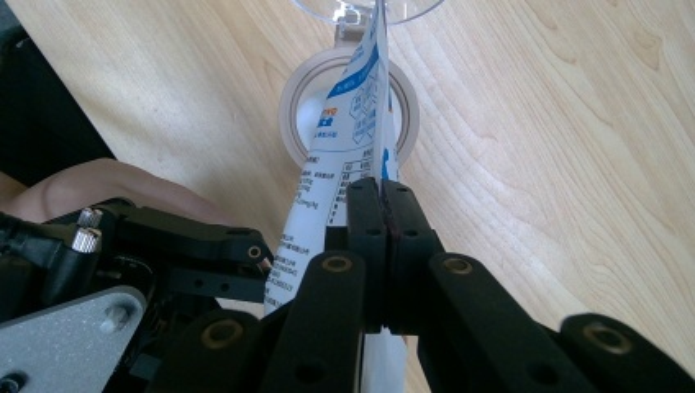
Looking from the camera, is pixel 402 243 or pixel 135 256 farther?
pixel 135 256

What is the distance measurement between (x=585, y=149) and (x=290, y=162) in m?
0.254

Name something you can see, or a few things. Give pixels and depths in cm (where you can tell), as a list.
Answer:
- round white ring (294, 97)
- pouch (348, 140): 15.7 cm

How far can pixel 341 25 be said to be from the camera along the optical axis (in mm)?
192

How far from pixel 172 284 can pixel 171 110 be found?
0.199 metres

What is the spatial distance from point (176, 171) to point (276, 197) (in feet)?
0.267

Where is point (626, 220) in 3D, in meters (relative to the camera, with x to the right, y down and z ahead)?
(0.248, 0.021, 0.313)

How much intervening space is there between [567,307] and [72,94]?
448 mm

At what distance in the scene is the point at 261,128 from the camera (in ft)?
0.937

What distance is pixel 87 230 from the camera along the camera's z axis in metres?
0.112

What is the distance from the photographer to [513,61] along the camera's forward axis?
29.9 centimetres

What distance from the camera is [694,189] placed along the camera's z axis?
0.317 meters

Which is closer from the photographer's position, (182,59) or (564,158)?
(182,59)

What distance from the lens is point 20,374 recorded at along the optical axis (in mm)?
88

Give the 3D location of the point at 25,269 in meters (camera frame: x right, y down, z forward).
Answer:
(-0.090, 0.020, 0.099)

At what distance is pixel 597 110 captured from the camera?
0.307 meters

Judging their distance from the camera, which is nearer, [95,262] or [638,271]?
[95,262]

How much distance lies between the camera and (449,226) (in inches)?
11.84
